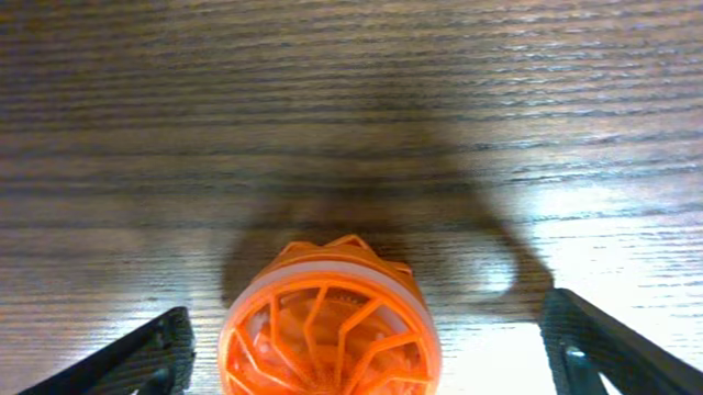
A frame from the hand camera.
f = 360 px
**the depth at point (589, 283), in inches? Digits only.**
3.8

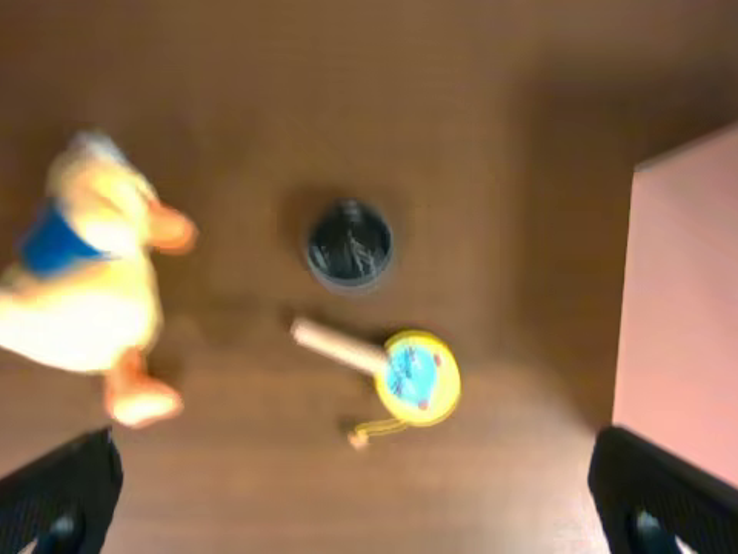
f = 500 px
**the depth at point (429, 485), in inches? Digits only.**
12.2

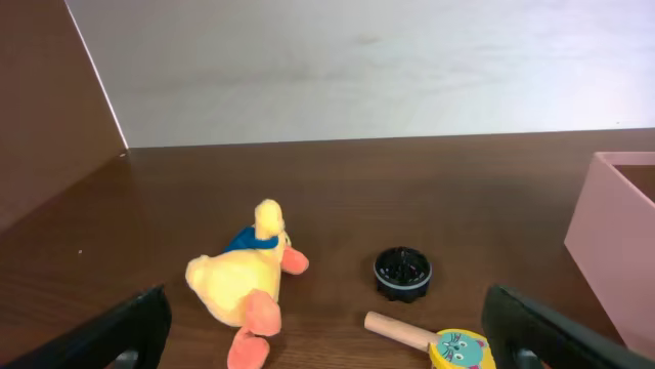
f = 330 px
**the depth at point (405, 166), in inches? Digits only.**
20.3

